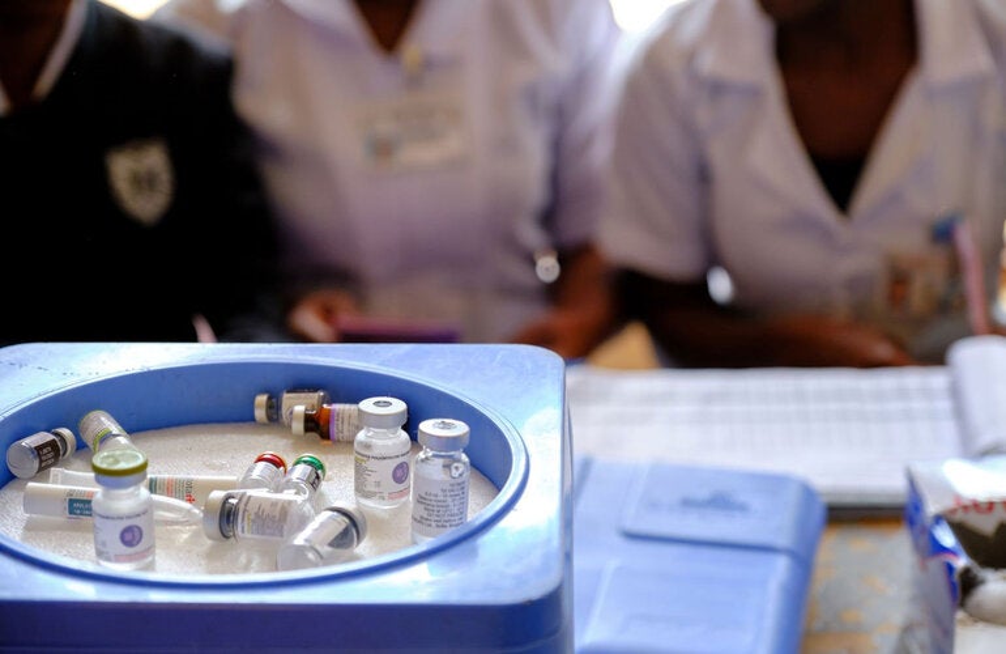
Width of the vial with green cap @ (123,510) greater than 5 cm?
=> no
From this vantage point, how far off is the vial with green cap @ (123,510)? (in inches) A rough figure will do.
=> ~23 in
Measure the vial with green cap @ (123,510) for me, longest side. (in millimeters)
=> ~41 mm
